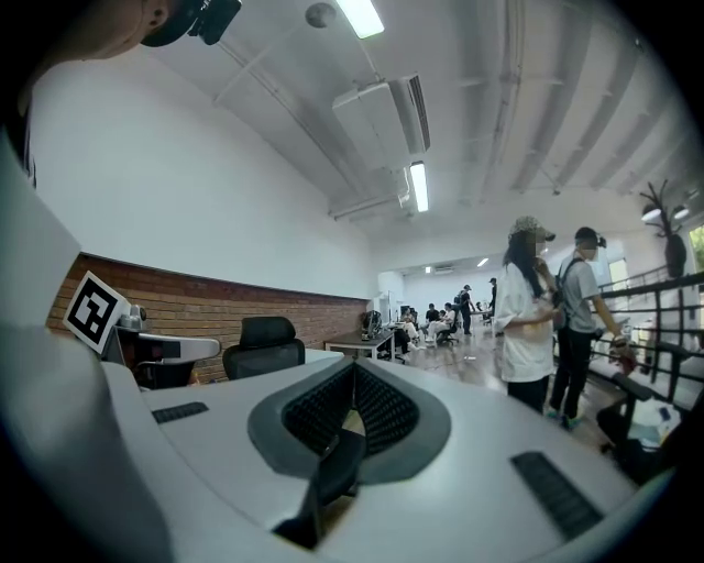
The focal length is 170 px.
Please verify whether the lens is less than 41 cm from the chair near (265, 344). Answer yes or no.
no
Camera-to-spot at (484, 346) range? In centimeters, please.
317 cm
Distance between the spot at (367, 278) and the chair near (265, 344) please
In centimeters, please.
305 cm
Give me the range from the camera to the spot at (367, 278). In centimeters, please.
375 cm
